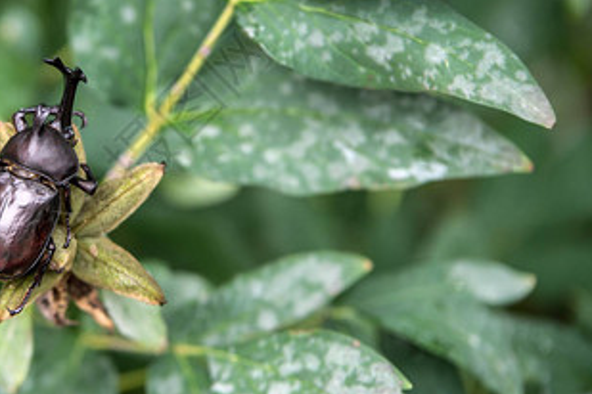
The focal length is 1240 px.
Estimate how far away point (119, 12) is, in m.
0.363
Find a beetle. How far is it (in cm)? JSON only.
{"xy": [29, 192], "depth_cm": 29.1}
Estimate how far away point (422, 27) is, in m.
0.309
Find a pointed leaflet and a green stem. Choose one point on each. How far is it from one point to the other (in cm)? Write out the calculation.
Pointed leaflet: at (326, 134), depth ~ 34.4 cm
Green stem: at (198, 62), depth ~ 34.1 cm
Difference across the image ~ 4.1 cm
Depth difference = 34.4 - 34.1 = 0.3 cm
Straight-line distance = sqrt(difference across the image**2 + depth difference**2) = sqrt(4.1**2 + 0.3**2) = 4.1 cm
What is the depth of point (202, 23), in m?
0.361
